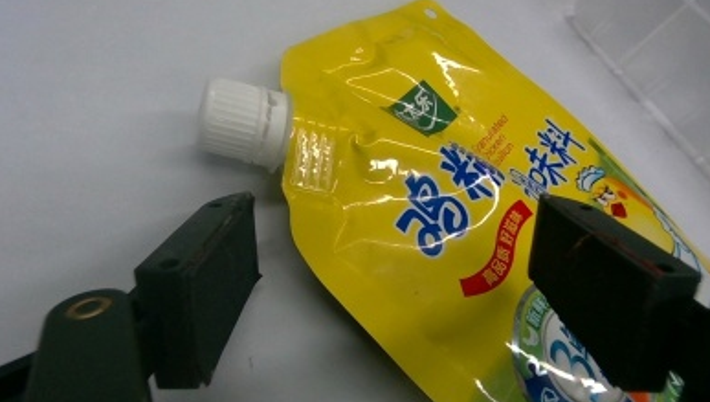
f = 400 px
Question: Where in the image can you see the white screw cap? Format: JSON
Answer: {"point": [243, 120]}

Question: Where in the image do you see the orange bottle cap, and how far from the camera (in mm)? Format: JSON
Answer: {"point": null, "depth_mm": null}

